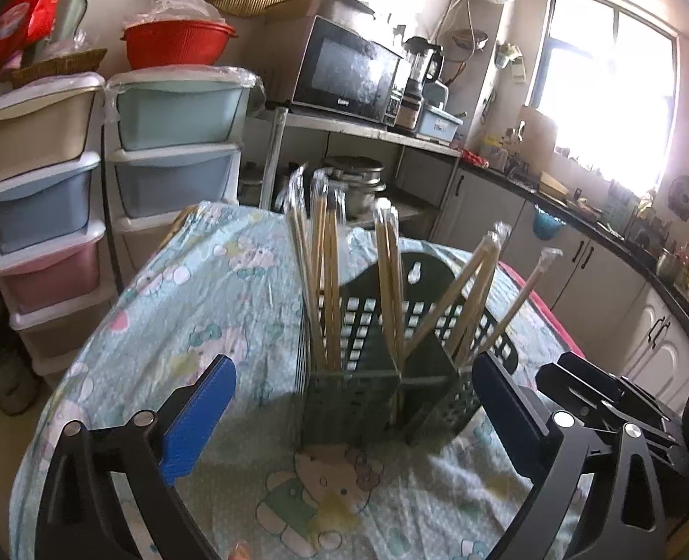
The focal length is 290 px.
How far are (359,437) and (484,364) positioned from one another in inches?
7.09

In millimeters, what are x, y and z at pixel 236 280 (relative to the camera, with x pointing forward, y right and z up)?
(397, -154, 0)

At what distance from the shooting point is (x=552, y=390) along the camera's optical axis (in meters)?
0.127

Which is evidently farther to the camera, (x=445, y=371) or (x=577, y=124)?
(x=577, y=124)

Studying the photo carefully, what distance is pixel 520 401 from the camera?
0.070 metres

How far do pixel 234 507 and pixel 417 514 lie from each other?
15.0 cm

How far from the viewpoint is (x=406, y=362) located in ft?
0.831

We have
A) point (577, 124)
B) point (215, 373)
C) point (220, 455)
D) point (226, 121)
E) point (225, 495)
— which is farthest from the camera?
point (577, 124)

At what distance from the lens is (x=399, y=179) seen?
1.720m

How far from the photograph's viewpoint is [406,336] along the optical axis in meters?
0.259

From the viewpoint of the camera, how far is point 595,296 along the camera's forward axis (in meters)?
1.091

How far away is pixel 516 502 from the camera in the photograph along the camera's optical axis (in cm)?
19.0

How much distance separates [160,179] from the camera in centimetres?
51.8

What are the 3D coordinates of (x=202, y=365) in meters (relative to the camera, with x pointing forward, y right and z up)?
(0.265, -0.146, -0.087)

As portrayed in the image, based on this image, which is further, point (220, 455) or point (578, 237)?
point (578, 237)

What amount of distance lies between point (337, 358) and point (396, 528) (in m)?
0.157

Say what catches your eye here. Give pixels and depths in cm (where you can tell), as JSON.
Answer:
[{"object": "green utensil caddy", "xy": [350, 404], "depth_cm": 19.6}, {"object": "microwave", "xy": [350, 77], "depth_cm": 69.9}, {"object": "stacked plastic drawer units", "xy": [37, 205]}, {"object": "light cartoon-print cloth", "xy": [198, 319], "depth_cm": 31.6}]

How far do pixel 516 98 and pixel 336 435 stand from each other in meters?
2.233
